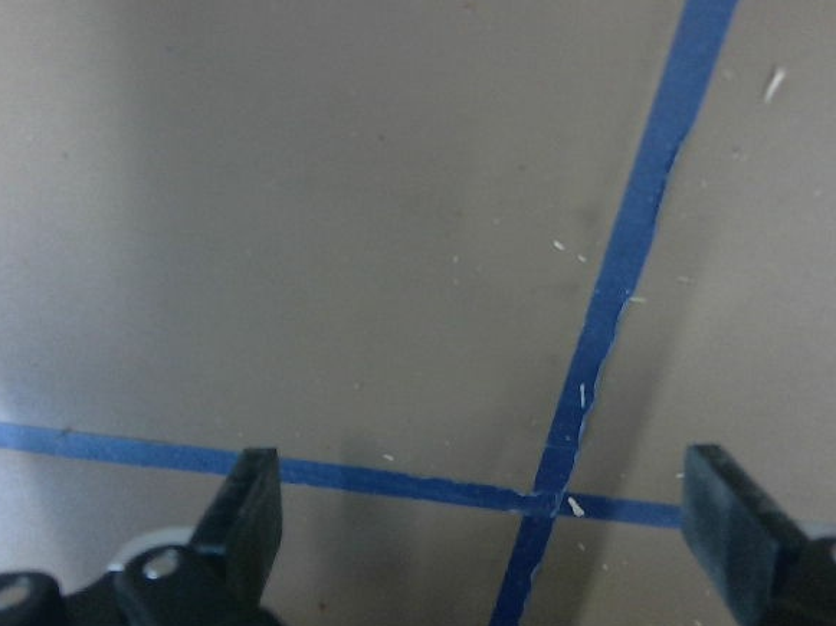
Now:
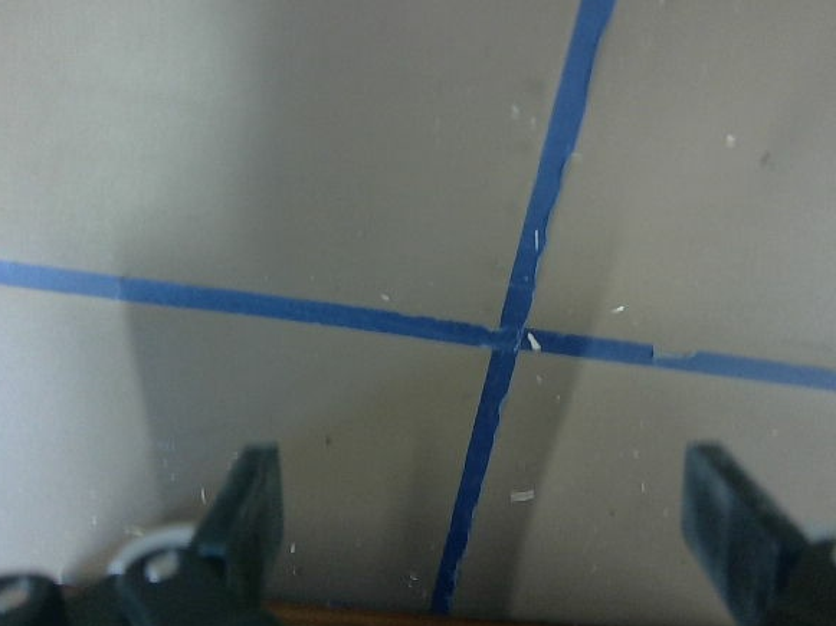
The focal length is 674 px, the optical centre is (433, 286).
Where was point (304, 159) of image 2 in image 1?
[281, 301]
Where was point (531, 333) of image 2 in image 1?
[573, 497]
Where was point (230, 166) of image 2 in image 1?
[188, 308]
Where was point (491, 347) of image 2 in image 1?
[522, 512]
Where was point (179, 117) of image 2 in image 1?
[118, 251]
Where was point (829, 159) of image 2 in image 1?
out of view
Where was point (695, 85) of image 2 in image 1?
[803, 214]
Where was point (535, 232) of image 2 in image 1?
[581, 387]
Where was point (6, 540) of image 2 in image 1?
out of view
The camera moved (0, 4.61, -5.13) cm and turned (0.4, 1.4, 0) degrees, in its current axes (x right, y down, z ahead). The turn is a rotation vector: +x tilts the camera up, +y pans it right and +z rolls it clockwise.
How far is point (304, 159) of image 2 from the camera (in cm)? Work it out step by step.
Match in image 1: (281, 301)
Lens distortion: small
Corrected for the turn = (281, 301) rotated by (-0.4, -1.4, 0) degrees = (264, 306)
Parallax in y = 306 - 159 = 147 px
Pixels from centre = 306 - 286 = 20 px
Depth = (focal length × move down - pixels from centre × move ahead) / parallax = (674 × 4.61 - 20 × (-5.13)) / 147 = (3107.14 - (-102.6)) / 147 = 3209.74 / 147 = 21.8 cm
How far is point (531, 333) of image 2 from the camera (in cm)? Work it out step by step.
Match in image 1: (573, 497)
Lens distortion: small
Corrected for the turn = (573, 497) rotated by (-0.4, -1.4, 0) degrees = (556, 501)
Parallax in y = 501 - 333 = 168 px
Pixels from centre = 501 - 286 = 215 px
Depth = (focal length × move down - pixels from centre × move ahead) / parallax = (674 × 4.61 - 215 × (-5.13)) / 168 = (3107.14 - (-1102.95)) / 168 = 4210.09 / 168 = 25.1 cm
